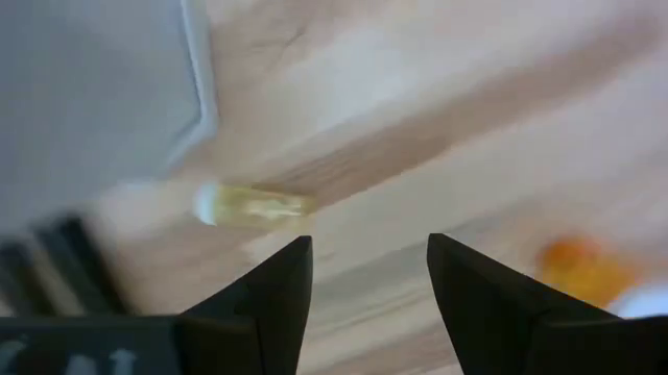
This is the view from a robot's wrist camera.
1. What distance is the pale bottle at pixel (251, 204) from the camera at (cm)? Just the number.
22.5
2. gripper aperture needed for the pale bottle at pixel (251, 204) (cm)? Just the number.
2.8
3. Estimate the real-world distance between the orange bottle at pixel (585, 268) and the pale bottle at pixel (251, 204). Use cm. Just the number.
21.6
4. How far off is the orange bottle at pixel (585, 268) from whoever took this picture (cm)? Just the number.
20.8
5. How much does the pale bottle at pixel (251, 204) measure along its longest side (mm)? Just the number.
79
